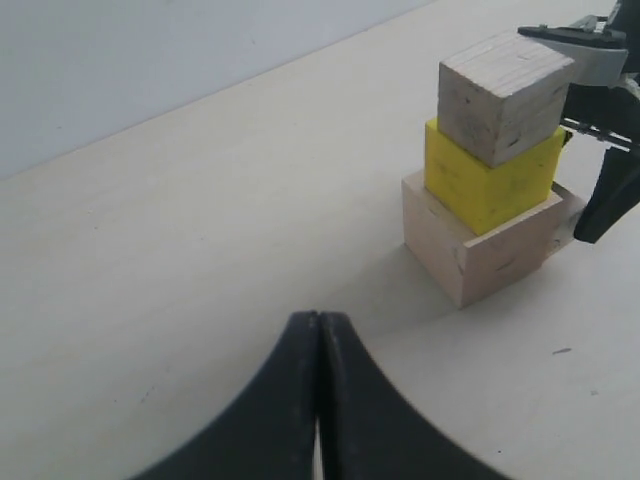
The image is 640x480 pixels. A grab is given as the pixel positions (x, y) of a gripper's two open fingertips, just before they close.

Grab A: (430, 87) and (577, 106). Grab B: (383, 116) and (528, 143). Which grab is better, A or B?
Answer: A

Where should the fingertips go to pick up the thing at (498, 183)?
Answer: [[420, 90], [575, 97]]

